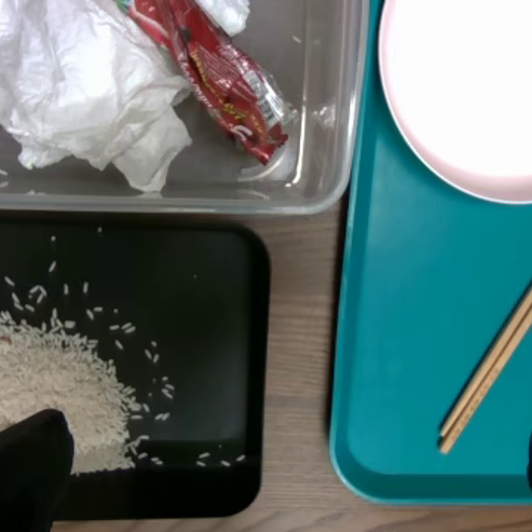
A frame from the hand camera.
<question>sideways move needed to align with the red wrapper at (240, 96)? Roughly is fine.</question>
<answer>About 3cm to the left.</answer>
<question>how much further forward from fingertips to the red wrapper at (240, 96)
Roughly is fine.</question>
<answer>Close to 21cm.</answer>
<question>The black tray at (178, 274): how far in front of the fingers, along the direction the hand points? Roughly is fine.</question>
<answer>Looks like 21cm.</answer>
<question>From the jaws, how far left or right is the black tray at (178, 274)? Roughly is fine.</question>
<answer>Close to 8cm to the left.</answer>
